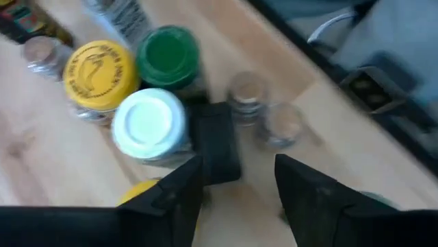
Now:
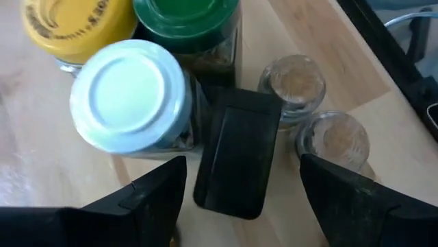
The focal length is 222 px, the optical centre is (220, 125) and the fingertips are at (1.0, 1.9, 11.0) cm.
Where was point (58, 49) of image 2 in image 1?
[96, 103]
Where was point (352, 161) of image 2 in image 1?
[293, 130]
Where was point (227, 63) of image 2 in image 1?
[201, 89]
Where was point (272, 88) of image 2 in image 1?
[232, 97]
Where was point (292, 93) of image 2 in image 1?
[247, 97]
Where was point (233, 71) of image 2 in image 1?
[206, 92]
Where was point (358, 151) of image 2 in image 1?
[296, 123]
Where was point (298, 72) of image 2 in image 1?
[247, 83]
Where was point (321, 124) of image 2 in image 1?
[270, 113]
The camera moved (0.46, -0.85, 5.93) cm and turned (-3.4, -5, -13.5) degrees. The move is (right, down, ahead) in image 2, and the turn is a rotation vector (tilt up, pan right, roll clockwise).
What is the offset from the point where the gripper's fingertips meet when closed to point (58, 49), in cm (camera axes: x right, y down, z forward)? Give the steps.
Same point in image 1: (96, 103)
Lens distortion: small
With the camera's turn undone = (96, 103) rotated by (3.4, 5, 13.5) degrees = (129, 66)
Parallax in x = 129 - 58 = 71 px
Pixels from centre = 129 - 220 = -91 px
Depth = (focal length × move right - pixels from centre × move ahead) / parallax = (222 × 0.46 - (-91) × 5.93) / 71 = (102.12 - (-539.63)) / 71 = 641.75 / 71 = 9.0 cm
Right of the camera = (x - centre x) × depth / focal length = (58 - 220) × 9.0 / 222 = -6.6 cm
Down from the camera = (y - centre y) × depth / focal length = (49 - 125) × 9.0 / 222 = -3.1 cm
Offset = (right, down, depth) - fingertips = (-6.6, -3.1, 9.0) - (1.0, 1.9, 11.0) = (-7.6, -5.0, -2.0) cm
Is that point where the fingertips would close? no
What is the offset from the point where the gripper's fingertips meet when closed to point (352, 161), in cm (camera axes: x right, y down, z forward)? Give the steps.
Same point in image 1: (293, 130)
Lens distortion: small
With the camera's turn undone = (293, 130) rotated by (3.4, 5, 13.5) degrees = (313, 137)
Parallax in x = 313 - 352 = -39 px
Pixels from centre = 313 - 220 = 93 px
Depth = (focal length × move right - pixels from centre × move ahead) / parallax = (222 × 0.46 - 93 × 5.93) / (-39) = (102.12 - 551.49) / (-39) = -449.37 / (-39) = 11.5 cm
Right of the camera = (x - centre x) × depth / focal length = (352 - 220) × 11.5 / 222 = 6.8 cm
Down from the camera = (y - centre y) × depth / focal length = (161 - 125) × 11.5 / 222 = 1.9 cm
Offset = (right, down, depth) - fingertips = (6.8, 1.9, 11.5) - (1.0, 1.9, 11.0) = (5.8, 0.0, 0.5) cm
Is that point where the fingertips would close? no
